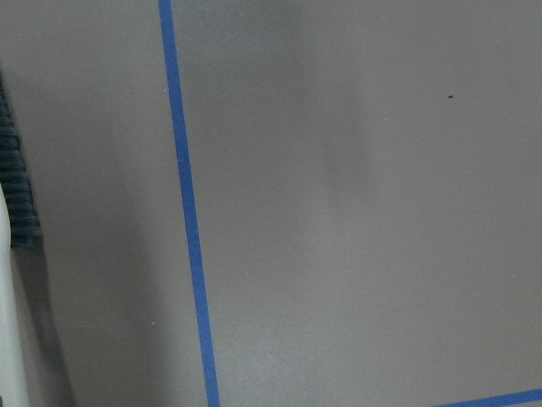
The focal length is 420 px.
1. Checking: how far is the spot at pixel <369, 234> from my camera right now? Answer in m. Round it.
0.35 m
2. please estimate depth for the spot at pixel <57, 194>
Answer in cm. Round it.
34 cm
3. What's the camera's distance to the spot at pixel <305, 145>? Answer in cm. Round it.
35 cm
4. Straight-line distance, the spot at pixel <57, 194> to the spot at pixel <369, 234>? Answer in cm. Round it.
26 cm
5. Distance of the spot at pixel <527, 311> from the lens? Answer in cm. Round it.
36 cm
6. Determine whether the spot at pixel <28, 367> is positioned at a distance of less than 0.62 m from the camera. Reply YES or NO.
YES
